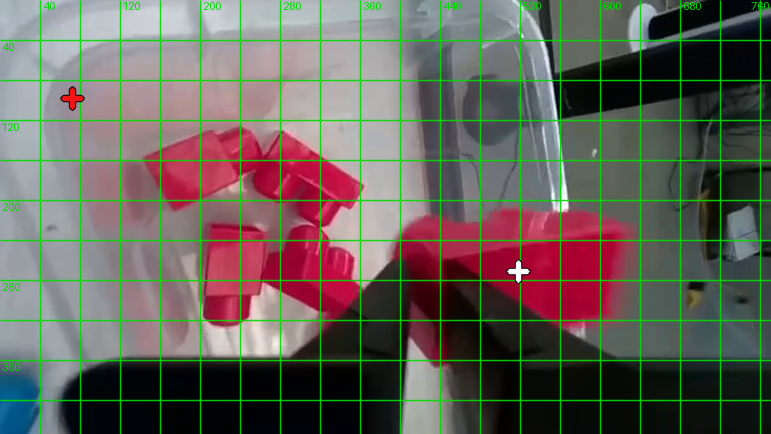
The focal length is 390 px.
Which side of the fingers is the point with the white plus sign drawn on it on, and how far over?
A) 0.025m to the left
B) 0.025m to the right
B
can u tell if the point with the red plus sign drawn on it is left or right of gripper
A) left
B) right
A
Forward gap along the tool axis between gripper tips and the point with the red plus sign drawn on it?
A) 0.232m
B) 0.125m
B
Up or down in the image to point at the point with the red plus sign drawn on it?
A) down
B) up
B
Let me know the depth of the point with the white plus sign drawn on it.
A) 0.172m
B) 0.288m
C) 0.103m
C
